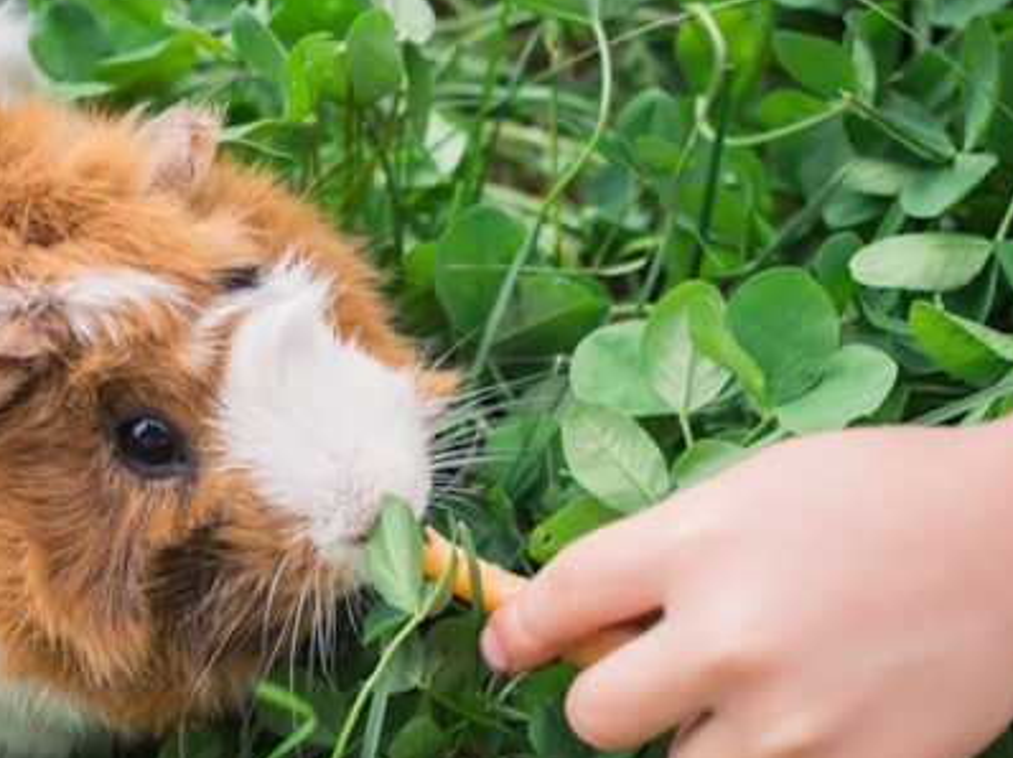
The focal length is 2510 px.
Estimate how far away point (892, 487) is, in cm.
37.3
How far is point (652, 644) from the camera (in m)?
0.374
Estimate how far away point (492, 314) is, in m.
0.487
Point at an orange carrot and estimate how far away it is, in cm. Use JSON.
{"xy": [505, 591], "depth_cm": 42.2}
